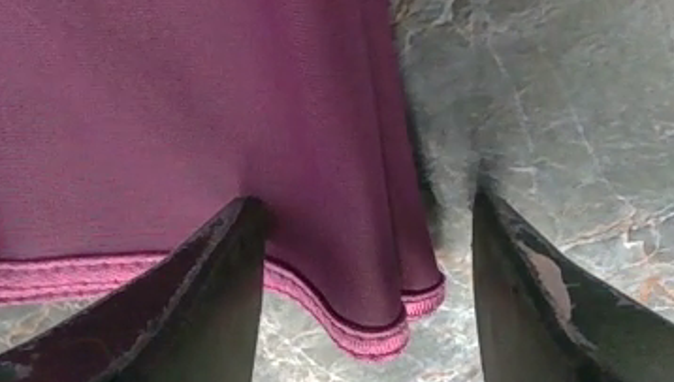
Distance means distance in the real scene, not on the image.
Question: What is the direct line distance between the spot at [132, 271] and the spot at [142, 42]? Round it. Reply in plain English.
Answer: My estimate is 5 cm.

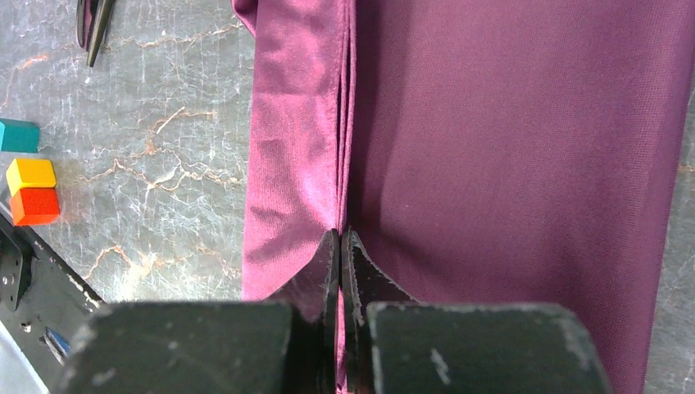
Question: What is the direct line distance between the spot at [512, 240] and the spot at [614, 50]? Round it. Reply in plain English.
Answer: My estimate is 7 cm.

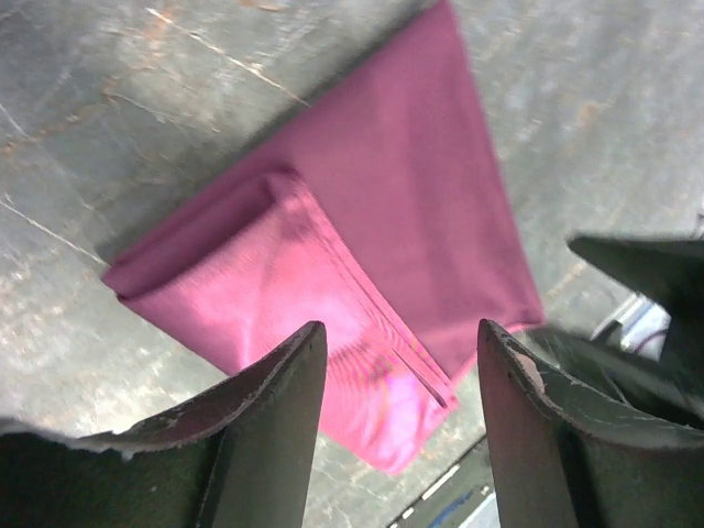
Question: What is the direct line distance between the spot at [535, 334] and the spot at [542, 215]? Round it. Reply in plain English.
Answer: My estimate is 11 cm.

